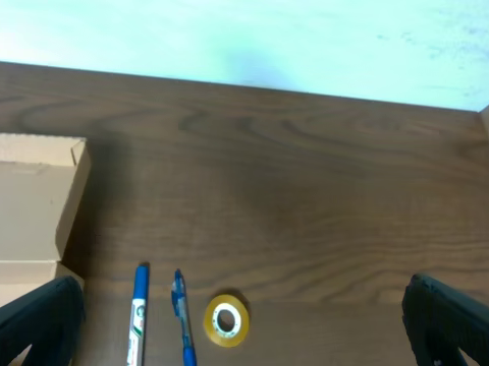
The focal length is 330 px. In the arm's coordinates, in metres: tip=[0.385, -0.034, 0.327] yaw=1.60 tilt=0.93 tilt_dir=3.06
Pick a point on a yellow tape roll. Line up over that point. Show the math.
Yellow tape roll: pixel (226, 337)
Going straight down, the gripper lands at: (200, 344)
Offset right in the picture ≈ 0.028 m
Offset up in the picture ≈ 0.007 m
Picture right, in the arm's axes = (cos(yaw), sin(yaw)) = (cos(1.60), sin(1.60)) = (-0.029, 1.000)
Picture up, in the arm's axes = (-sin(yaw), cos(yaw)) = (-1.000, -0.029)
Move = offset right × picture right + offset up × picture up = 0.028 × (-0.029, 1.000) + 0.007 × (-1.000, -0.029) = (-0.008, 0.028) m
Goal = tip + move = (0.385, -0.034) + (-0.008, 0.028) = (0.377, -0.006) m
Distance to move = √((-0.008)² + 0.028²) = 0.029 m
Already lined up (within 0.02 m)? 0.029 ≥ 0.02, so no
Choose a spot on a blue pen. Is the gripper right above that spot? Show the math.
Blue pen: pixel (140, 293)
Going straight down, the gripper lands at: (200, 344)
Offset right in the picture ≈ -0.075 m
Offset up in the picture ≈ 0.053 m
Picture right, in the arm's axes = (cos(yaw), sin(yaw)) = (cos(1.60), sin(1.60)) = (-0.029, 1.000)
Picture up, in the arm's axes = (-sin(yaw), cos(yaw)) = (-1.000, -0.029)
Move = offset right × picture right + offset up × picture up = -0.075 × (-0.029, 1.000) + 0.053 × (-1.000, -0.029) = (-0.051, -0.077) m
Goal = tip + move = (0.385, -0.034) + (-0.051, -0.077) = (0.334, -0.111) m
Distance to move = √((-0.051)² + (-0.077)²) = 0.092 m
Lined up (within 0.02 m)? 0.092 ≥ 0.02, so no
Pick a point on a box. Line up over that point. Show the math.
Box: pixel (2, 179)
Going straight down, the gripper lands at: (200, 344)
Offset right in the picture ≈ -0.235 m
Offset up in the picture ≈ 0.161 m
Picture right, in the arm's axes = (cos(yaw), sin(yaw)) = (cos(1.60), sin(1.60)) = (-0.029, 1.000)
Picture up, in the arm's axes = (-sin(yaw), cos(yaw)) = (-1.000, -0.029)
Move = offset right × picture right + offset up × picture up = -0.235 × (-0.029, 1.000) + 0.161 × (-1.000, -0.029) = (-0.154, -0.240) m
Goal = tip + move = (0.385, -0.034) + (-0.154, -0.240) = (0.231, -0.274) m
Distance to move = √((-0.154)² + (-0.240)²) = 0.285 m
Already lined up (within 0.02 m)? 0.285 ≥ 0.02, so no
